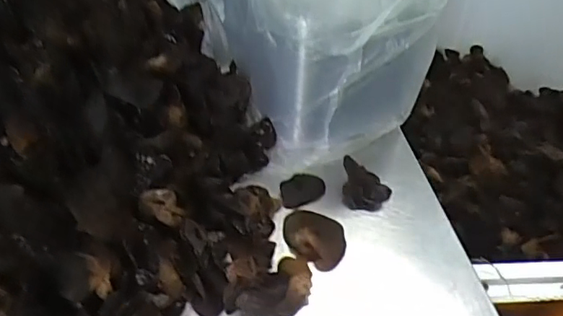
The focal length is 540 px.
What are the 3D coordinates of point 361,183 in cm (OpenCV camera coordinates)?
(6.1, 2.0, 41.0)

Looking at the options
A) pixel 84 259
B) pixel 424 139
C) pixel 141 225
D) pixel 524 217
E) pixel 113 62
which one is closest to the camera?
pixel 84 259

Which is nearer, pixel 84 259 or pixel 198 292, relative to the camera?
pixel 84 259

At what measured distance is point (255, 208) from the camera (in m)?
0.38

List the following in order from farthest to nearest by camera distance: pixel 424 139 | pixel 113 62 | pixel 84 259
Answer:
pixel 424 139
pixel 113 62
pixel 84 259

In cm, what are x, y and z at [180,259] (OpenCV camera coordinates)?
(-6.6, 6.7, 35.4)

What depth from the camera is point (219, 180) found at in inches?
15.30

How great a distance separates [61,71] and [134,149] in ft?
0.28

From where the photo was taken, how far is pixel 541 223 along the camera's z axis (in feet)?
1.95

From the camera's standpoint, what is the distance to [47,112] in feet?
1.21

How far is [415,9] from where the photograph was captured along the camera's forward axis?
13.65 inches

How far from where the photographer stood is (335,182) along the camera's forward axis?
44.5 cm

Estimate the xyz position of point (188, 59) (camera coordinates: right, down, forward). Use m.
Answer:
(-0.073, -0.077, 0.422)

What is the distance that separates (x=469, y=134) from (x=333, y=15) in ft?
1.47

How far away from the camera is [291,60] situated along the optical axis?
1.183 ft

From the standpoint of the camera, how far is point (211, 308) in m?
0.35

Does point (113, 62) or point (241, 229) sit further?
point (113, 62)

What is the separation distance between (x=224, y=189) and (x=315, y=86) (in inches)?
3.85

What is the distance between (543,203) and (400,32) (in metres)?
0.35

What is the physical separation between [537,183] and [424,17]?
34.6cm

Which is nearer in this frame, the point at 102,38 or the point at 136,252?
the point at 136,252

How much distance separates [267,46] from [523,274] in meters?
0.28

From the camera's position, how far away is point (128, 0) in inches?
19.27
